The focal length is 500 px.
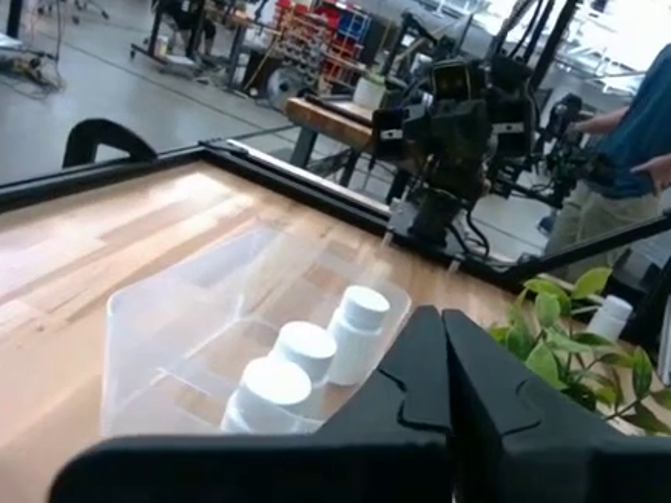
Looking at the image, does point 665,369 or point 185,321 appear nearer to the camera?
point 185,321

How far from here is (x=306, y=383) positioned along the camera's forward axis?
26.6cm

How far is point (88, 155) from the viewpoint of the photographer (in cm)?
65.1

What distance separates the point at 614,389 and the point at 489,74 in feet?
1.399

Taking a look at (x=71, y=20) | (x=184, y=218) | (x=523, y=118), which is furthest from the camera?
(x=71, y=20)

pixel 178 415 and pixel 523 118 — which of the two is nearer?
pixel 178 415

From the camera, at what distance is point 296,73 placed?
419.6 centimetres

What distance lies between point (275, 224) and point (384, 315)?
329 millimetres

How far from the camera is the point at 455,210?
728mm

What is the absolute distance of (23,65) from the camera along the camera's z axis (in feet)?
11.757

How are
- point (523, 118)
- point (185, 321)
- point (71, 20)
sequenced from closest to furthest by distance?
point (185, 321)
point (523, 118)
point (71, 20)

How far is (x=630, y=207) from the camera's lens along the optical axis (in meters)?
1.534

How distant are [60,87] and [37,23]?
3.801 feet

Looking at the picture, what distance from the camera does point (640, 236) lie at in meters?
0.679

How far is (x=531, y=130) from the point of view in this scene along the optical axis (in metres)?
0.509

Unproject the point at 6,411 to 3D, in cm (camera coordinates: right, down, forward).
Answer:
(-17.6, 8.6, 29.3)

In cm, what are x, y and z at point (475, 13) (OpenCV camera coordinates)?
(102.7, -174.5, 353.4)

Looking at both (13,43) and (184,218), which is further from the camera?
(13,43)

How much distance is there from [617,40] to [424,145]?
3609 millimetres

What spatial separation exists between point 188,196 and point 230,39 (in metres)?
4.338

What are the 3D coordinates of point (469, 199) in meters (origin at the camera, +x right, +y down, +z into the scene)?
(0.196, -0.075, 0.709)

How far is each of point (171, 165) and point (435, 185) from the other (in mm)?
370

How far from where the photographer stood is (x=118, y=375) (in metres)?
0.288
